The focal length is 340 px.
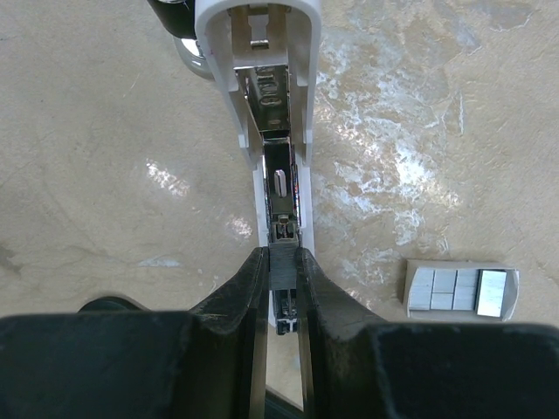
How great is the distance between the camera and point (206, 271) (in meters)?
0.198

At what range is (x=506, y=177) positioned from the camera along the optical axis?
0.609ft

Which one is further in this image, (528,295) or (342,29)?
(528,295)

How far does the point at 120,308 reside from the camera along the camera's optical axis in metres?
0.197

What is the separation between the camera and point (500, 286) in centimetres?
18.5

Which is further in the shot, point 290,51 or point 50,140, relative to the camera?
point 50,140

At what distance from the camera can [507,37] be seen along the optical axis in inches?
6.80

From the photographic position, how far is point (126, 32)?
17.5 cm

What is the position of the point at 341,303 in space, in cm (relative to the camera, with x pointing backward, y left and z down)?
(-8.6, -1.4, 2.2)

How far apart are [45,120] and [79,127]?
0.061ft

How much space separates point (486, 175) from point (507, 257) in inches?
1.98

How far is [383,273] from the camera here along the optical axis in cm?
19.7

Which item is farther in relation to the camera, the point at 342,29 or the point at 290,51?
the point at 342,29

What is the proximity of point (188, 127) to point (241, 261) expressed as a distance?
7.9 cm

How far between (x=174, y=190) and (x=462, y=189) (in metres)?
0.158

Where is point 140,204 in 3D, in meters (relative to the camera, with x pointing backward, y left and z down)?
(-0.191, 0.082, -0.006)

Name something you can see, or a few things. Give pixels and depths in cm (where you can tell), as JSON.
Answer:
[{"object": "opened white stapler", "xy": [307, 96]}, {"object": "short dark grey staple strip", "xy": [282, 262], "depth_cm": 14.4}, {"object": "desk", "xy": [106, 131], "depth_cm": 18.4}]

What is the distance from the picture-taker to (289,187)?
5.45 inches
